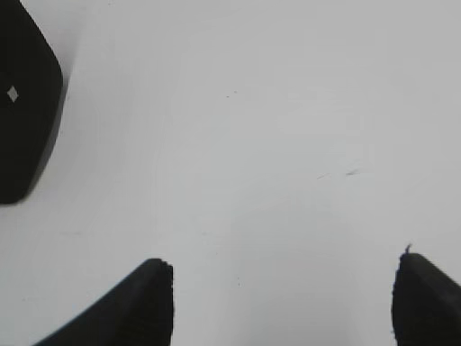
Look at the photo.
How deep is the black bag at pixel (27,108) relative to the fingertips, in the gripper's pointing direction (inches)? 11.1 inches
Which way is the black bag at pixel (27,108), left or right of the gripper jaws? left
